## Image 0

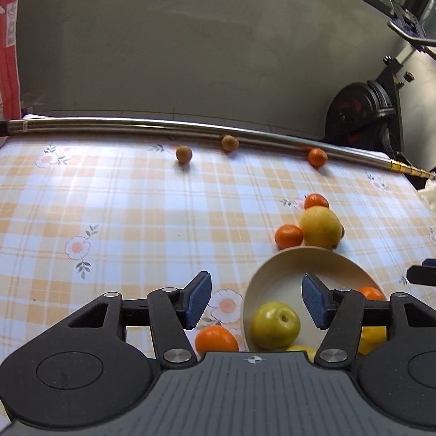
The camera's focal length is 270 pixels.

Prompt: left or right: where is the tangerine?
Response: Right.

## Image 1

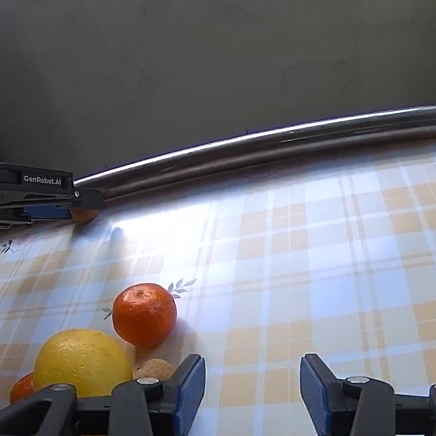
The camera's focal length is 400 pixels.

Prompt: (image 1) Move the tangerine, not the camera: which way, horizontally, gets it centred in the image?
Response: Right.

